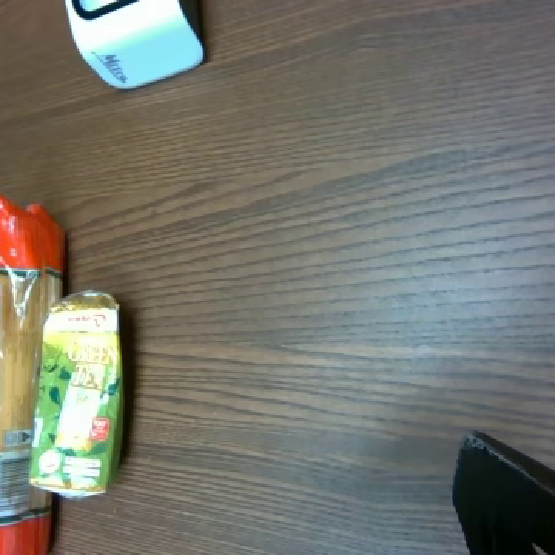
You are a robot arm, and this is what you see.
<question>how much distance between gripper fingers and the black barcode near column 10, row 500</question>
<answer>12.5 in</answer>
